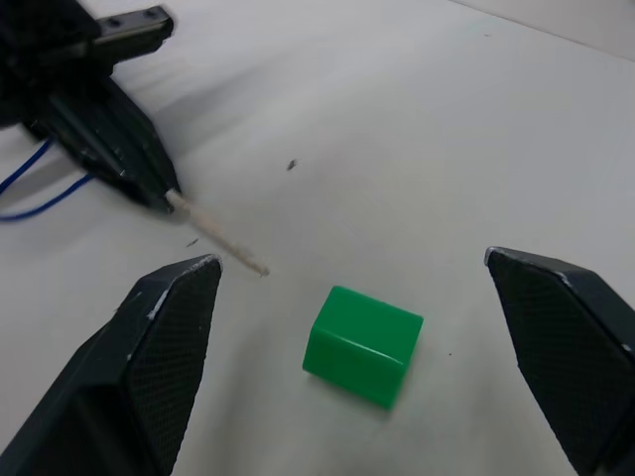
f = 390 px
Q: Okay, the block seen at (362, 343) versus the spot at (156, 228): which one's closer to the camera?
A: The block seen at (362, 343)
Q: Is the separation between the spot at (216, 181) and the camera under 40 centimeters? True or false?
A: True
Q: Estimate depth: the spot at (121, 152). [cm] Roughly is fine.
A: 16 centimeters
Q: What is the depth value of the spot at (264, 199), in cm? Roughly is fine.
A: 18 centimeters
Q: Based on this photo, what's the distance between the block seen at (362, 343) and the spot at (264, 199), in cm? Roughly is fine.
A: 9 centimeters
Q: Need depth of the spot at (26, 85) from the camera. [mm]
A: 159 millimeters
